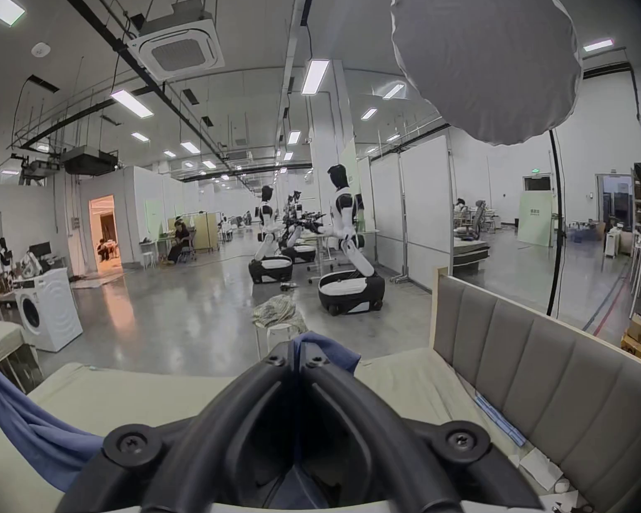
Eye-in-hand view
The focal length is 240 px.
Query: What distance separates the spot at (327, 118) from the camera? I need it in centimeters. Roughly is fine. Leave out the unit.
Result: 546
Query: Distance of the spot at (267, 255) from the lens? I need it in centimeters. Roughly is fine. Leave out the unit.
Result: 412
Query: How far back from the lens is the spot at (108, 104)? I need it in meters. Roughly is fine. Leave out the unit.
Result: 2.49
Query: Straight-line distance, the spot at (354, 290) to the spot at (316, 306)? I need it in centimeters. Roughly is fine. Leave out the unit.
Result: 58
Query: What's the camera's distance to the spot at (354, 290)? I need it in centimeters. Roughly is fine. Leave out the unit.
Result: 237
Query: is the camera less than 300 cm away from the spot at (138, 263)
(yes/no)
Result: No.
